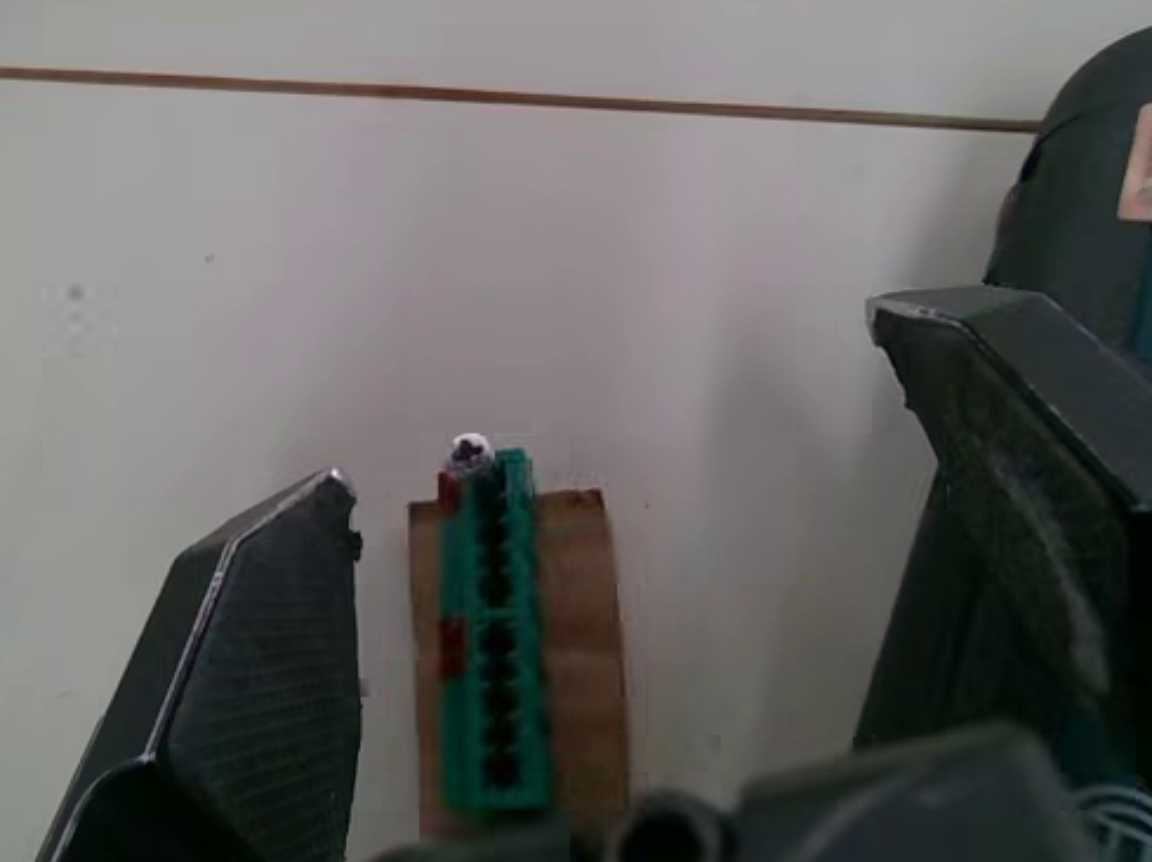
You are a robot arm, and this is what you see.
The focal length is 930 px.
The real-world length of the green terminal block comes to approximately 35mm.
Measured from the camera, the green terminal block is 97mm away.
